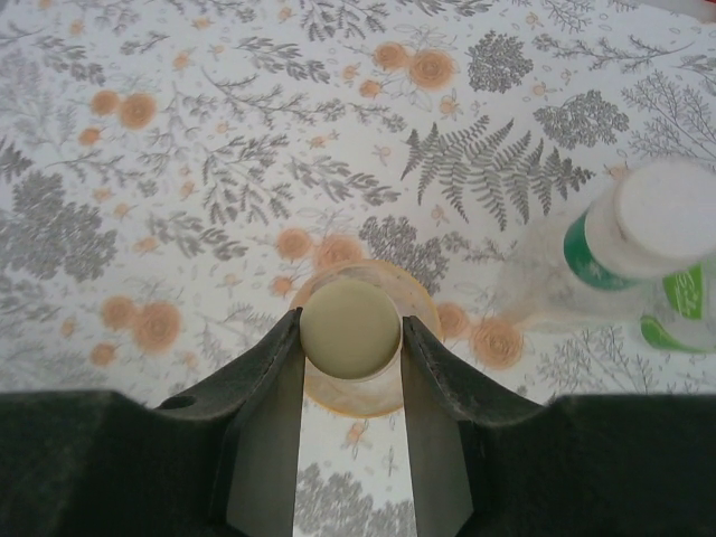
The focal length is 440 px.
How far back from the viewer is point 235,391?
8.2 cm

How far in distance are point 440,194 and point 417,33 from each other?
0.16 meters

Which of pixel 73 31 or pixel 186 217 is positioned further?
pixel 73 31

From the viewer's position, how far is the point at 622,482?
0.102 feet

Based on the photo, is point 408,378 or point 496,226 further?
point 496,226

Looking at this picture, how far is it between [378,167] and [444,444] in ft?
1.11

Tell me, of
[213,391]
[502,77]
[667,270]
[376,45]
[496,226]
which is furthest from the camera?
[376,45]

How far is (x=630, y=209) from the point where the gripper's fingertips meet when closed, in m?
0.10

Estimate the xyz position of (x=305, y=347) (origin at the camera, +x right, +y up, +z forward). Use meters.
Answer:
(-0.018, -0.026, 0.143)

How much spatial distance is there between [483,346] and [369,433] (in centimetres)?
11.3

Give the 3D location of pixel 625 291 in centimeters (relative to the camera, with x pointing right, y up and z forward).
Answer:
(11.7, -1.1, 19.2)

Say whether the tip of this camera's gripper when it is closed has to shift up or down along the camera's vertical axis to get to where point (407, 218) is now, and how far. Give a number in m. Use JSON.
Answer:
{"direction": "up", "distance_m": 0.060}

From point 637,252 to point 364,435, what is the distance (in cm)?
25.4

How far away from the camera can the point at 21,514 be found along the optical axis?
0.097 ft

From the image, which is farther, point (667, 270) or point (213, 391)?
point (667, 270)

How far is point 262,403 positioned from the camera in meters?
0.08

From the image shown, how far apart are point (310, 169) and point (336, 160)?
0.03 m

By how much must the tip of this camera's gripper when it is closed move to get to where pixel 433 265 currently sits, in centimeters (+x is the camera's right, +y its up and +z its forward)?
(6.2, 2.0, 21.6)

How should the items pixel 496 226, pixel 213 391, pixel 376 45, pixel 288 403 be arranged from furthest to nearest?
pixel 376 45 > pixel 496 226 > pixel 288 403 > pixel 213 391

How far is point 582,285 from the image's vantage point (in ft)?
0.67

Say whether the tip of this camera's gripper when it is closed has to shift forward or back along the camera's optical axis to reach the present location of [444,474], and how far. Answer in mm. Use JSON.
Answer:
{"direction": "back", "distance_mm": 76}

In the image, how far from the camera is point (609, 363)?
33.0cm

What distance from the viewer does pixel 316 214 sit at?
0.39m

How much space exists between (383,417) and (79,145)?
0.40m

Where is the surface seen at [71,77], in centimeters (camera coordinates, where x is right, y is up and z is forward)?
(-30.7, 20.1, 46.2)

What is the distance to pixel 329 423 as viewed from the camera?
35.1cm

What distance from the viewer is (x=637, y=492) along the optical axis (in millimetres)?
31
